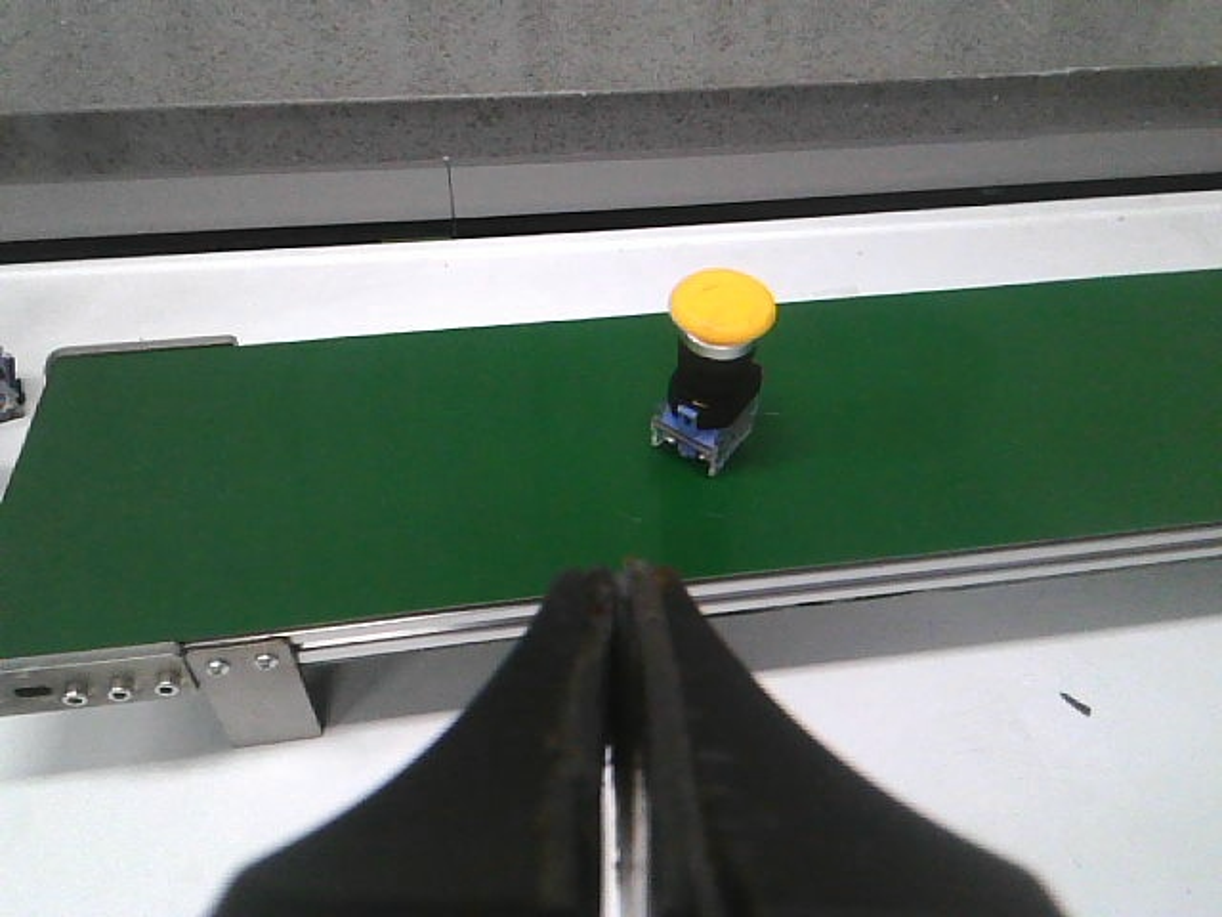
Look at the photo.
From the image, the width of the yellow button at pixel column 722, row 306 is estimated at 36 millimeters.
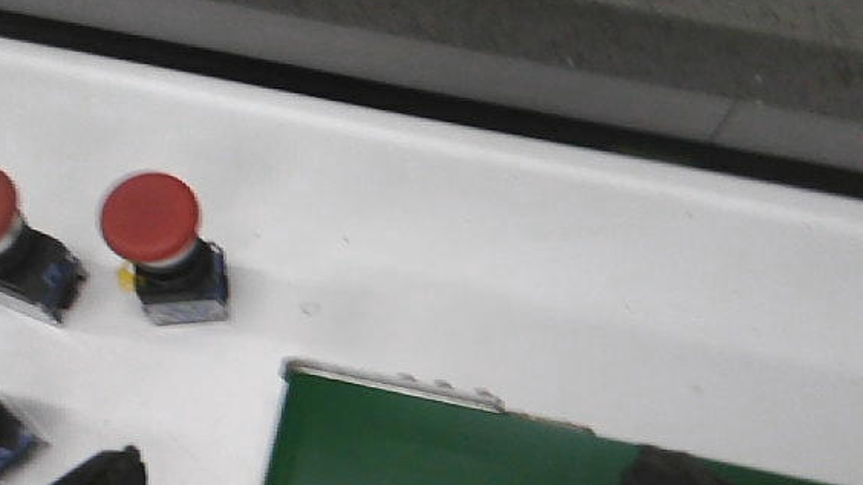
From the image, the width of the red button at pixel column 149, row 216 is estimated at 36 millimeters.
